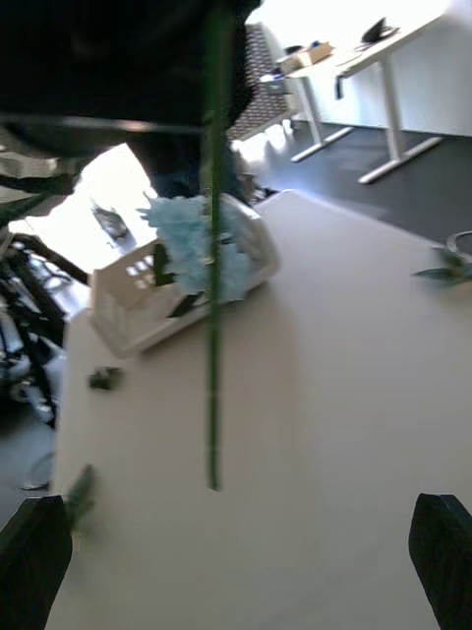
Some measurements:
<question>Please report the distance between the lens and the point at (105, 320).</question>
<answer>74.4 cm</answer>
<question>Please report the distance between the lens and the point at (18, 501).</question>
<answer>174.1 cm</answer>
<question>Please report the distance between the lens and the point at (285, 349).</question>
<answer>59.2 cm</answer>
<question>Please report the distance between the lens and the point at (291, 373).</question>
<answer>54.9 cm</answer>
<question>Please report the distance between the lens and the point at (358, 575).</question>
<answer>33.6 cm</answer>
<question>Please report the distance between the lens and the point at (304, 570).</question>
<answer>35.7 cm</answer>
